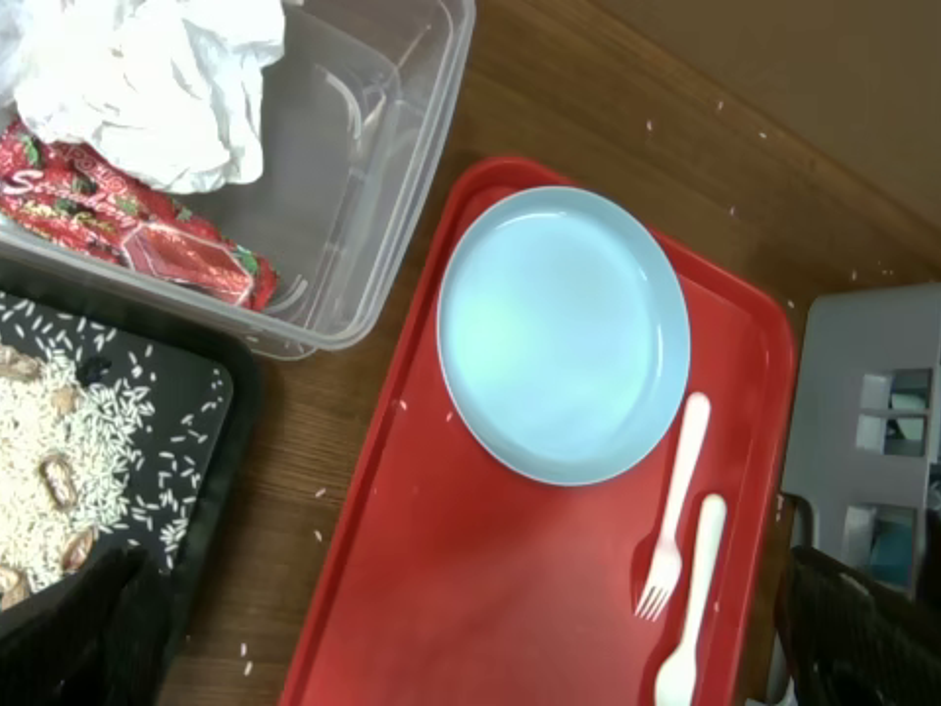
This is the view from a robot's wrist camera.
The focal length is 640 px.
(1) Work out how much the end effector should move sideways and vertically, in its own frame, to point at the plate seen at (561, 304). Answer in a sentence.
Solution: To center the plate seen at (561, 304) on the tool axis, the gripper moves 2.2 in to the right and 3.1 in down.
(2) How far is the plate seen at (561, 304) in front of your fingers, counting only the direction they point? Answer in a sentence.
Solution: The axial distance from the jaws to the plate seen at (561, 304) is 12.3 in.
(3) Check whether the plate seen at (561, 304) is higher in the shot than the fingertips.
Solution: Yes.
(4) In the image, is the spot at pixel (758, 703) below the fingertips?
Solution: Yes.
